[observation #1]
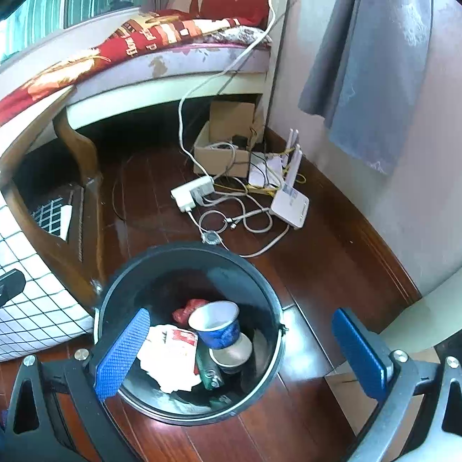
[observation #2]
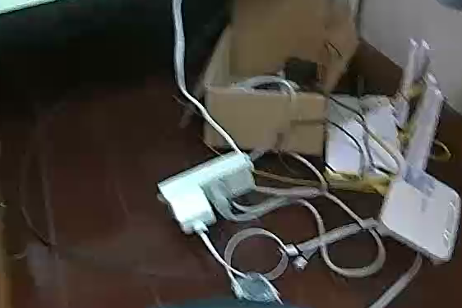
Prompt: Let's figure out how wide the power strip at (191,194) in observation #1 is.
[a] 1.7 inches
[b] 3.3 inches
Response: b

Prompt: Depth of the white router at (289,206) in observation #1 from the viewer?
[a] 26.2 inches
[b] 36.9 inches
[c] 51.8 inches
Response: a

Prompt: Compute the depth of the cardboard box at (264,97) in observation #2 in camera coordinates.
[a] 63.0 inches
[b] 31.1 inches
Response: b

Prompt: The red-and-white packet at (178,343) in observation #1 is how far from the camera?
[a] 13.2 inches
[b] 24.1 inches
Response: a

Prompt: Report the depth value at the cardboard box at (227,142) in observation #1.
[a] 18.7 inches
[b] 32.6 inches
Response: b

